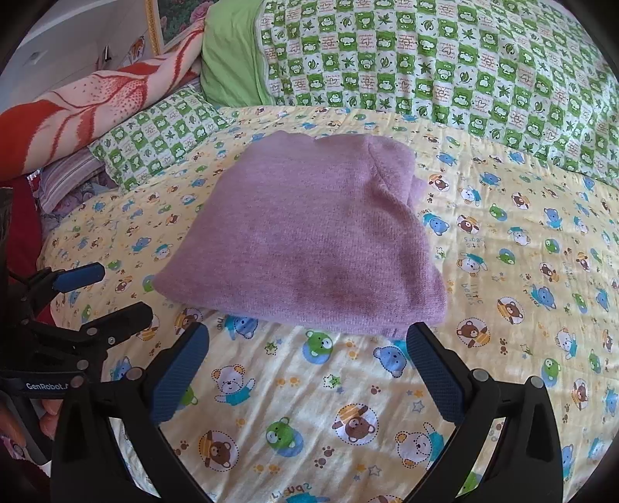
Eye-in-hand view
<question>So how far is the surface at <342, 169> from the surface at <374, 75>?</question>
<answer>33.0 centimetres.</answer>
<question>Is the surface at <317, 315> nearer to the point the photo was taken from than the surface at <374, 75>? (Y/N)</question>
<answer>Y.</answer>
<question>Which is farther out, the surface at <471, 235> or the surface at <285, 261>?</question>
<answer>The surface at <471, 235>.</answer>
<question>the depth at the surface at <342, 169>?</question>
<answer>22.8 centimetres.</answer>
<question>Between the surface at <317, 315> and the surface at <357, 324>, what's the distance?</question>
<answer>2.6 centimetres.</answer>
